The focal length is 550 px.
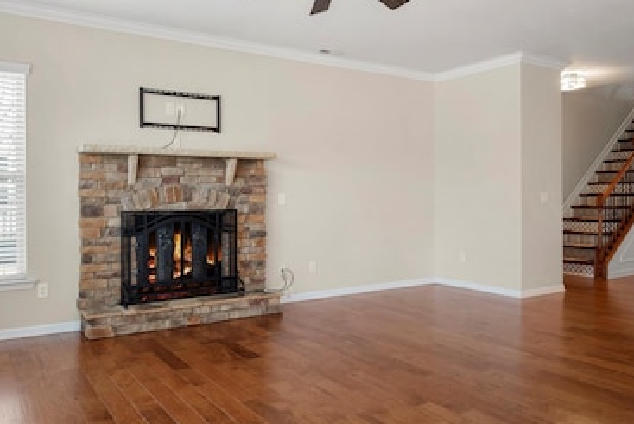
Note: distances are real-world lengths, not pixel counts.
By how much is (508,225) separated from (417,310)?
1581mm

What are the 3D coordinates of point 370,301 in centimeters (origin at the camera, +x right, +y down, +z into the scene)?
(57, 95, 590)

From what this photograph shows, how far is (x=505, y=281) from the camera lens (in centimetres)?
620

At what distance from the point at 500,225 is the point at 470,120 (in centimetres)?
132

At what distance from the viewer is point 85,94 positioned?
15.7ft

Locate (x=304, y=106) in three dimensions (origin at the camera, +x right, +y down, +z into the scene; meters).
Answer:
(-0.13, -1.14, 5.99)

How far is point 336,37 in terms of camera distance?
17.7 feet

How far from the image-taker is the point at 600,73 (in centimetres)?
695

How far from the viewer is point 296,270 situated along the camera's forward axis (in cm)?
593

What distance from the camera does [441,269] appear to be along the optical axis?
7.02 metres

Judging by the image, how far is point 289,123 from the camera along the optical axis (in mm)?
5882

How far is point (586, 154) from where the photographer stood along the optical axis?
862 centimetres

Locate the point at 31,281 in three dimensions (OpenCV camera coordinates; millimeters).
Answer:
(-2321, 561, 4565)

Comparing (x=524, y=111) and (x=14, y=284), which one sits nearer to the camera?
(x=14, y=284)

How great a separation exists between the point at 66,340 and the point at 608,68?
658cm

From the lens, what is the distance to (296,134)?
5938 millimetres

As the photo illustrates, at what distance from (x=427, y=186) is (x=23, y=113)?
455cm

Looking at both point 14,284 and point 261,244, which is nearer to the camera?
point 14,284

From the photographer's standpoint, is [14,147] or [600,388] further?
[14,147]

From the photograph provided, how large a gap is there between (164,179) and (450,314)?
2941 millimetres

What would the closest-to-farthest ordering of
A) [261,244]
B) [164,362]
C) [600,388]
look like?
[600,388], [164,362], [261,244]

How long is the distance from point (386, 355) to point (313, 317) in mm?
1326

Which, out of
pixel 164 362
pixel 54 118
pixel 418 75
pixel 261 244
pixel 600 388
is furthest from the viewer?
pixel 418 75
